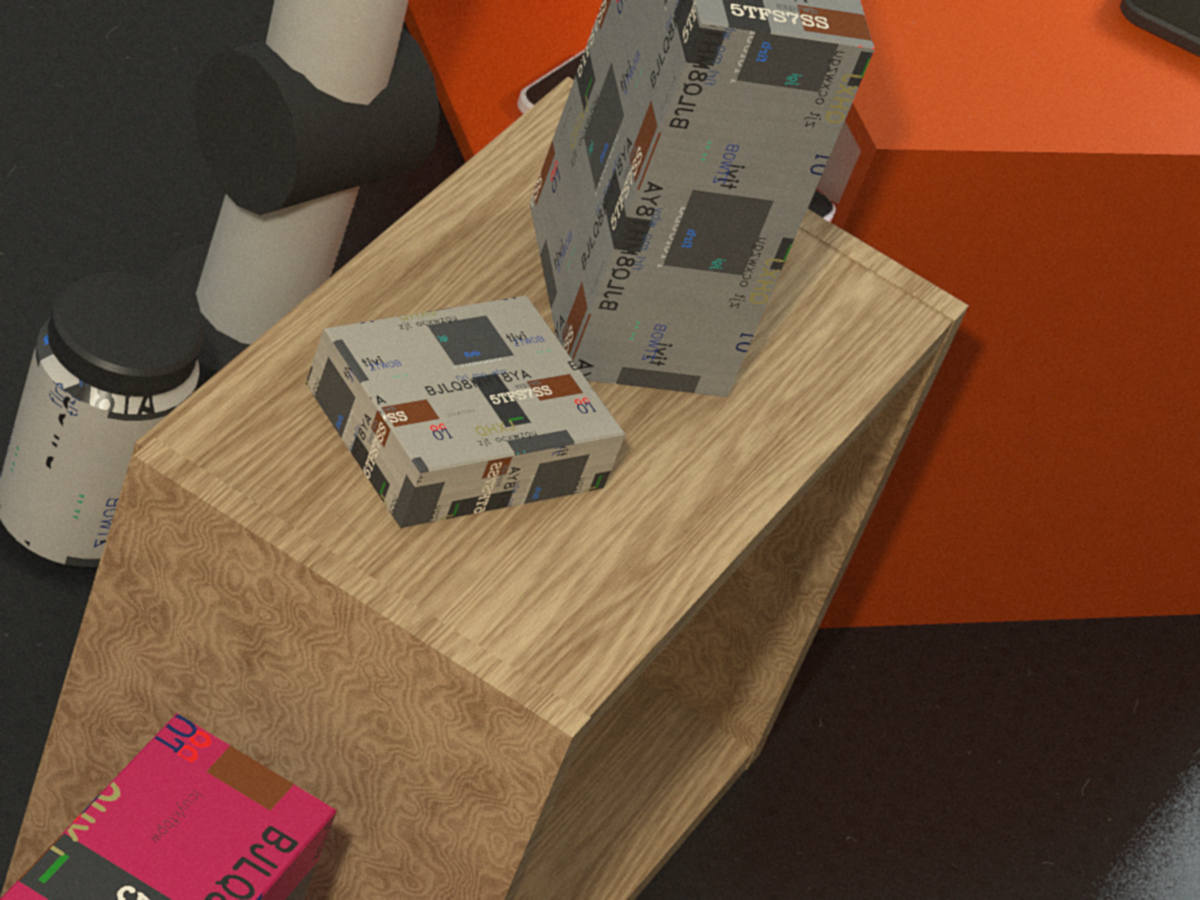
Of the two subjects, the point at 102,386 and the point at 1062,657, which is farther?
the point at 1062,657

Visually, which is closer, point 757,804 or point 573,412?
point 573,412

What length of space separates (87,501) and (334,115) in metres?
0.185

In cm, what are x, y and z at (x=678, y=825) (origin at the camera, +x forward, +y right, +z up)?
(164.8, 3.1, -15.0)

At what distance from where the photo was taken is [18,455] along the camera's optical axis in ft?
5.404

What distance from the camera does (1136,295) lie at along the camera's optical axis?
5.515ft

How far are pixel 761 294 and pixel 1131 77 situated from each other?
0.292 meters

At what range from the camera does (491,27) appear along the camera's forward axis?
200.8cm

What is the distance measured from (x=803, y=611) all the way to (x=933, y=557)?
13.9 centimetres

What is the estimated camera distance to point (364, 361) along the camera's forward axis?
1.380m

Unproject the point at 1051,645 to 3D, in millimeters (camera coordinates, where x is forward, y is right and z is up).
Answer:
(1811, 199, -86)

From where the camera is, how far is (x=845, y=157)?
1.970m

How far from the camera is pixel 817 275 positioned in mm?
1532

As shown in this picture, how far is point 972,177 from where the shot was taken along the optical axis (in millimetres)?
1599

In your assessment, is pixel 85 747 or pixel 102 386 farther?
pixel 102 386

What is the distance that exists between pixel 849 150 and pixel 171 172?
329mm

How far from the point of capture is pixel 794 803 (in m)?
1.693
